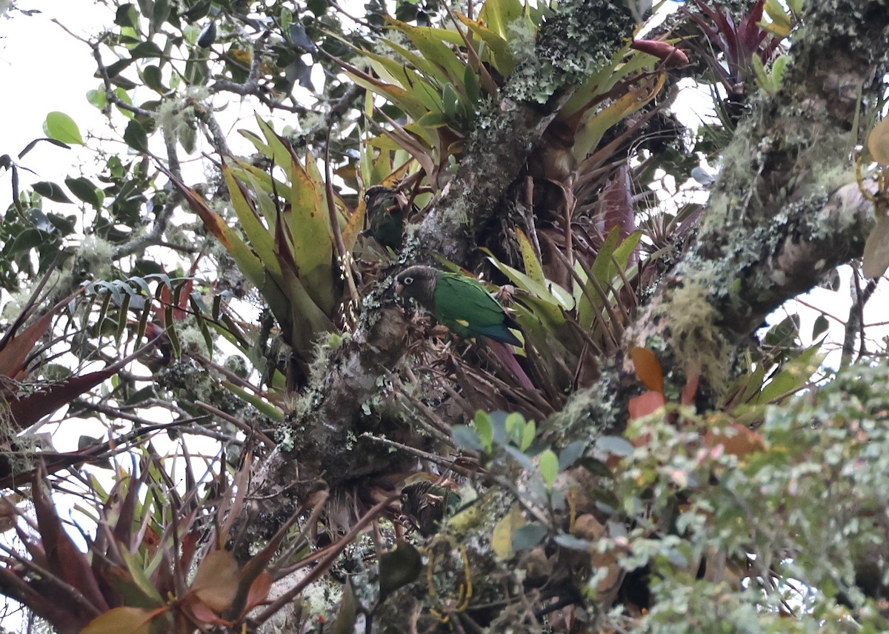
[request] Looking at the hidden parakeet at <458, 303>, how wide is it?
(A) 0.07 metres
(B) 0.13 metres
(C) 0.25 metres
(D) 0.04 metres
[reply] A
